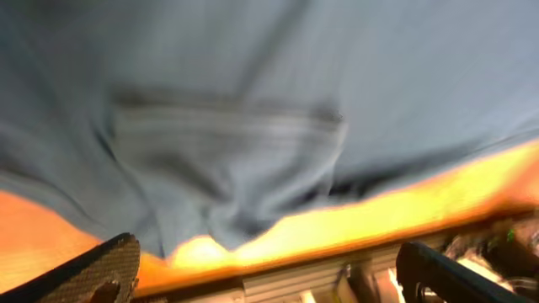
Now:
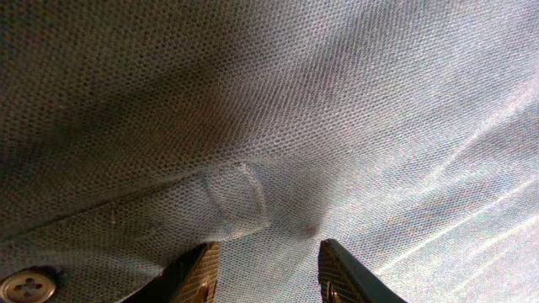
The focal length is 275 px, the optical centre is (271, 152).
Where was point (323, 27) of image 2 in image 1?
out of view
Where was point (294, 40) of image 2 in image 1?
out of view
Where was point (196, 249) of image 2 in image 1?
on the gripper
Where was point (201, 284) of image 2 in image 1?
on the gripper
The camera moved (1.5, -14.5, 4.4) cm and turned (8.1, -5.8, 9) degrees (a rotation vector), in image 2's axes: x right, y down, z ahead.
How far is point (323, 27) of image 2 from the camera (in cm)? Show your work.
In image 1: out of view, so can't triangulate
Estimated depth ≈ 7.5 cm
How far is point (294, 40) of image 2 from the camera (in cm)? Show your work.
In image 1: out of view, so can't triangulate
Estimated depth ≈ 7.4 cm
